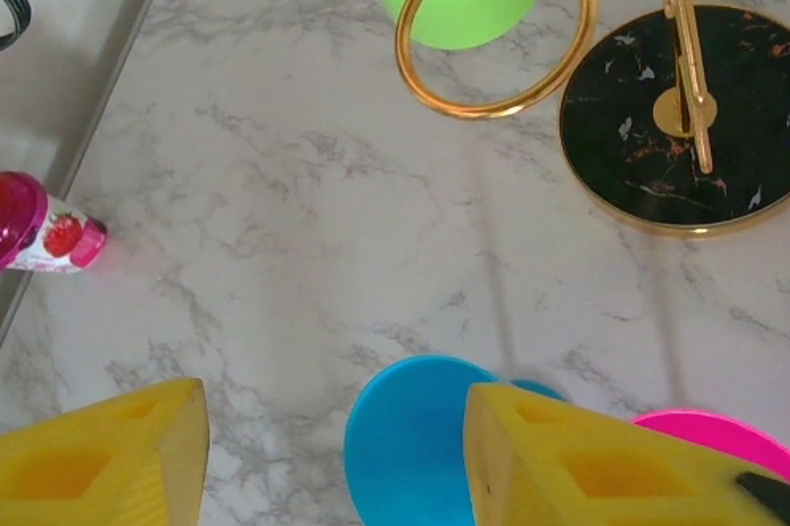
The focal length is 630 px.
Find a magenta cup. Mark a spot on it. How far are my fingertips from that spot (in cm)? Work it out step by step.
Where the fingertips would meet: pixel (335, 411), depth ≈ 9.3 cm
Magenta cup: pixel (16, 228), depth ≈ 55.1 cm
Forward = object depth − fingertip depth = 55.1 − 9.3 = 45.8 cm
Right of the fingertips ≈ -28.0 cm
Down from the fingertips ≈ 1.5 cm
Straight-line distance = √(forward² + right² + down²) = √(45.8² + (-28.0)² + 1.5²) = 53.7 cm
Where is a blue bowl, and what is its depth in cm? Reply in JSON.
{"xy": [404, 466], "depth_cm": 27.4}
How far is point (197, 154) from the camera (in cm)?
61.6
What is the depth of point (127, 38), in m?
0.790
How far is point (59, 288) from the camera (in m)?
0.652
